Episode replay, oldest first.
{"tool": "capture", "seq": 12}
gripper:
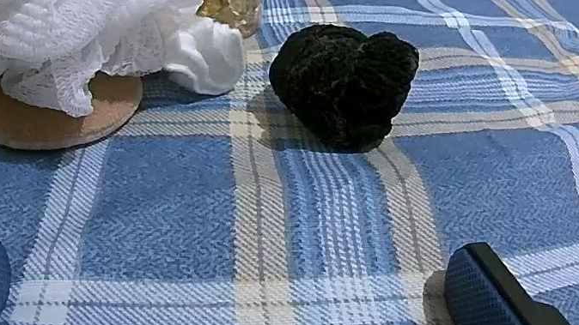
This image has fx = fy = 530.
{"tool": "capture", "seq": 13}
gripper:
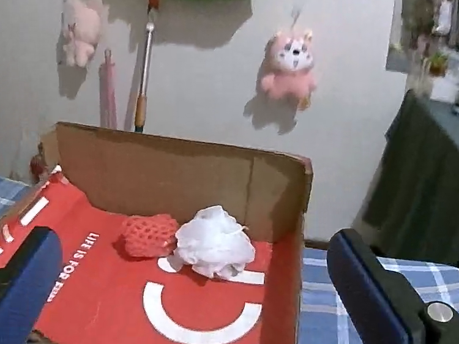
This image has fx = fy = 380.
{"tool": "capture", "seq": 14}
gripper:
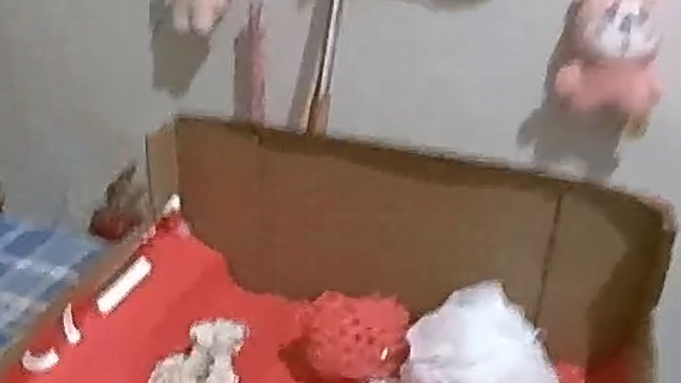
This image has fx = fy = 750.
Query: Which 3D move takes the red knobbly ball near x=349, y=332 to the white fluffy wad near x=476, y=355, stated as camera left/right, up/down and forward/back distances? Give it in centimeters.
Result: Right: 7.6 centimetres, down: 1.2 centimetres, back: 2.6 centimetres
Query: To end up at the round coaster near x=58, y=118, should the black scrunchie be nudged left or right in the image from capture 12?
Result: Left
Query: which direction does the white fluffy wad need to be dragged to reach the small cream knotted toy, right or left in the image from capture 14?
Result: Left
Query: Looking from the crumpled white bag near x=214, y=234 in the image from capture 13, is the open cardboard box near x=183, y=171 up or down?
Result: Up
